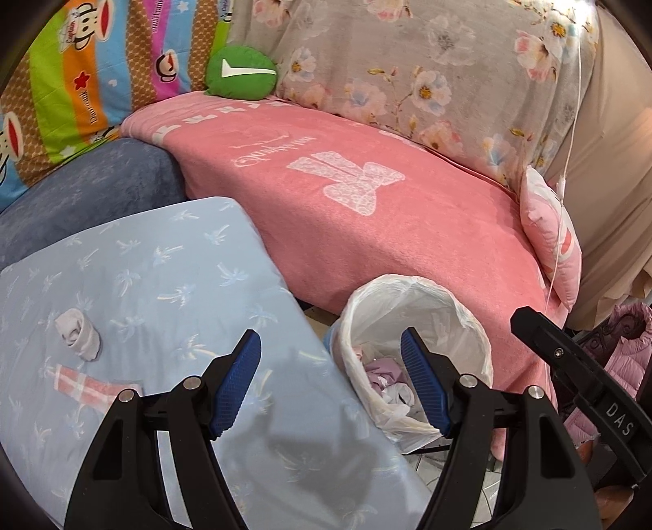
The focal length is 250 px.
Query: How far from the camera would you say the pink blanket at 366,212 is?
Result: 449 mm.
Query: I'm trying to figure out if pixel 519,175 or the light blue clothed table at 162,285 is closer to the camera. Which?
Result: The light blue clothed table at 162,285.
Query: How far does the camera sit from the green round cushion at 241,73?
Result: 833 mm.
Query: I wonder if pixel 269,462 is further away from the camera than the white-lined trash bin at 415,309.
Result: No.
